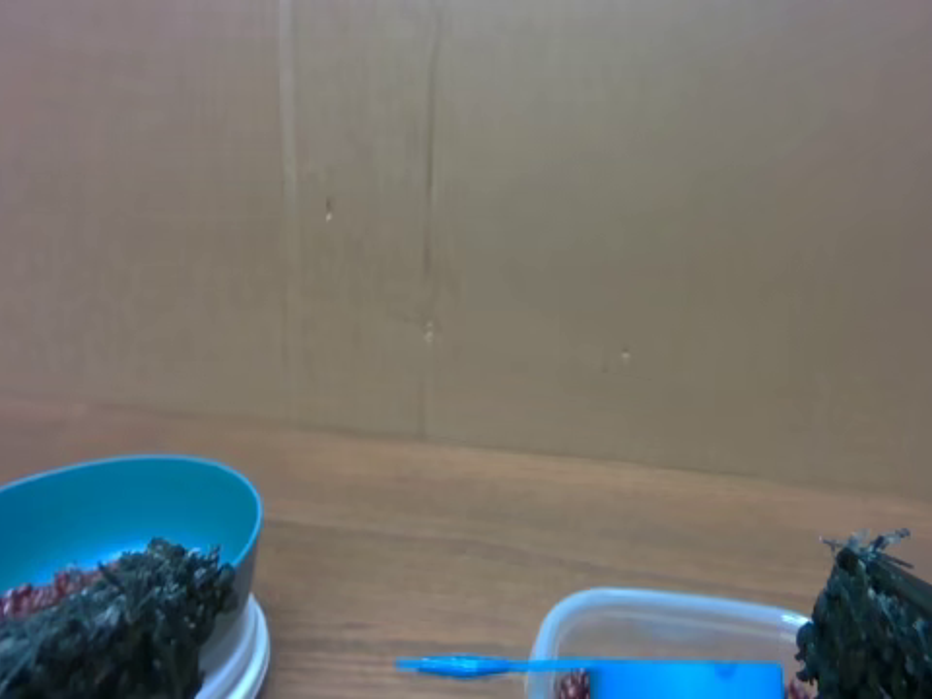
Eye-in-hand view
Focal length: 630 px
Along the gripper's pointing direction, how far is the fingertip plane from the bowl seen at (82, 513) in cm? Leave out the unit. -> 22.5
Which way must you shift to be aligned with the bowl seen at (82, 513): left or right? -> left
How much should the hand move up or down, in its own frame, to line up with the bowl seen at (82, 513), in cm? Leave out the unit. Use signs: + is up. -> -17.6
